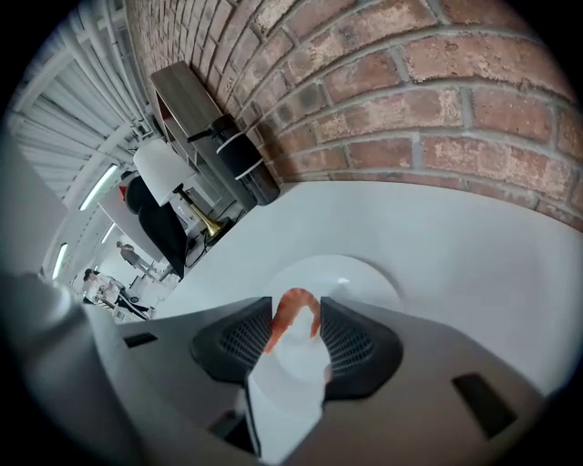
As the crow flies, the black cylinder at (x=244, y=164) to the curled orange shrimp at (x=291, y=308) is 12.5 in.
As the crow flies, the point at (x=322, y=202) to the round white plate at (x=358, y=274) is 6.5 in.
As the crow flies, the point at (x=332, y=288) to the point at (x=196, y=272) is 14.1 in.
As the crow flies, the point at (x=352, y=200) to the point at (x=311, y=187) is 5.2 in.
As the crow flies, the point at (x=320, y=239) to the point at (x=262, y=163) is 10.2 in.
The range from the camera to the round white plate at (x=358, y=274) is 4.9 in.
